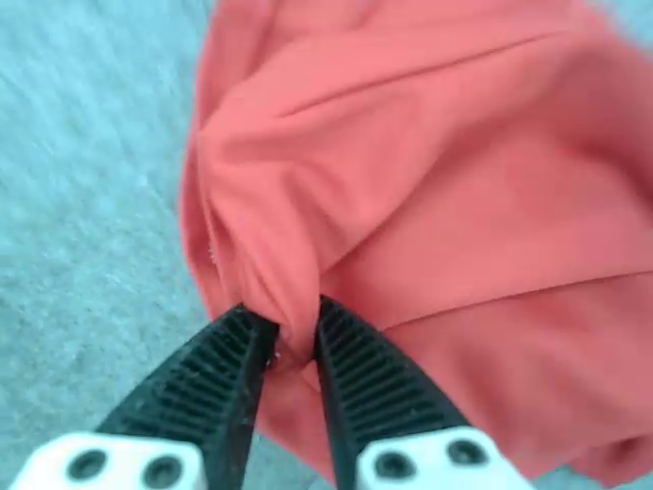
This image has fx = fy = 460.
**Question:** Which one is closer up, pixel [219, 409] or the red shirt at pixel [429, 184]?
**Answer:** Pixel [219, 409]

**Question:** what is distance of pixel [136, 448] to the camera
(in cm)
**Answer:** 7.4 centimetres

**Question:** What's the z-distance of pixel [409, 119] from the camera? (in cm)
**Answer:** 15.1 centimetres

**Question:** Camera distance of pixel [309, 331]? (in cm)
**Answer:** 12.6 centimetres

